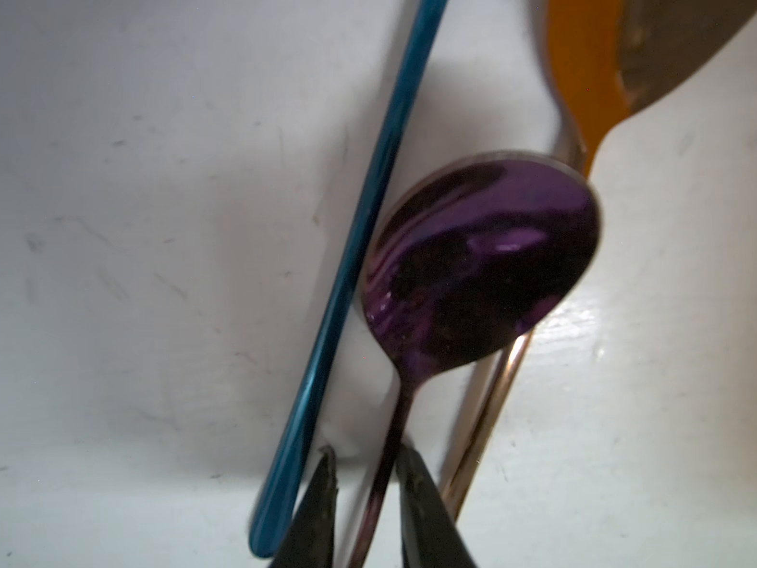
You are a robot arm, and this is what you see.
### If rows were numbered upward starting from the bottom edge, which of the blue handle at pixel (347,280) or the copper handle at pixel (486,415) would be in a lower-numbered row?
The copper handle.

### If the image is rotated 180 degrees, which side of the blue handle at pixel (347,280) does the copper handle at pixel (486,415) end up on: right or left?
Left.

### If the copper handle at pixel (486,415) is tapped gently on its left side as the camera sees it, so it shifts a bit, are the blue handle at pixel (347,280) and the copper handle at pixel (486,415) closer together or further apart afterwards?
Further apart.

